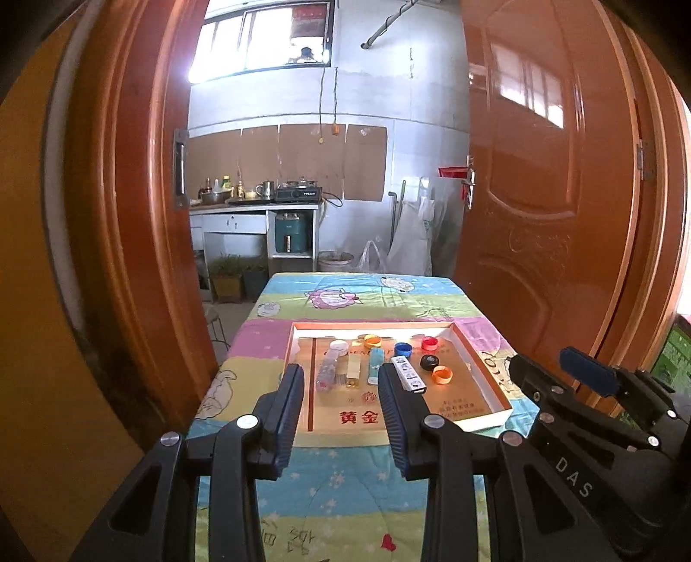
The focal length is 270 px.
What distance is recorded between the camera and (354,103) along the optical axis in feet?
5.734

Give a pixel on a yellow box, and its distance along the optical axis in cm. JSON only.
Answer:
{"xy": [354, 371], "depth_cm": 36.4}

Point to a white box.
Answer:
(408, 374)

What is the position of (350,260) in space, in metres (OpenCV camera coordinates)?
(0.053, -0.310, 1.980)

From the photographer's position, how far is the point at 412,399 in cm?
9.2

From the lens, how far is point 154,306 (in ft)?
0.767

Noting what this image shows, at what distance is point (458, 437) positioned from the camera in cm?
6.9

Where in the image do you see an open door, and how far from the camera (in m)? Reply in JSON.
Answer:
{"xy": [540, 216], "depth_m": 0.605}

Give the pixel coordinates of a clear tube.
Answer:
[326,370]

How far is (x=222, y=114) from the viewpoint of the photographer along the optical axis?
1721 millimetres

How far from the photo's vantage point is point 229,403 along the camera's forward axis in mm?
316

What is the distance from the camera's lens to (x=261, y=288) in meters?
1.946

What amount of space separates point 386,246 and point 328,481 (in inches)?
82.17

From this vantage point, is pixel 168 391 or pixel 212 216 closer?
pixel 168 391

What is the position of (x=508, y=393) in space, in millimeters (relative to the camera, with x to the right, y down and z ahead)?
(262, 144, 343)

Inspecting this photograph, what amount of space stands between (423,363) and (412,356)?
0.031 meters

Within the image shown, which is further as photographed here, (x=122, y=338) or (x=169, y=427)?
(x=169, y=427)

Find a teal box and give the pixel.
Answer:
(374,365)

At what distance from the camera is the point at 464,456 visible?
61 mm

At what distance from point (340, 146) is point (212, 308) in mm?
1596

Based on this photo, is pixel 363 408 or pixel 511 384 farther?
pixel 511 384

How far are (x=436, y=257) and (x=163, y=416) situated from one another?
1.786m
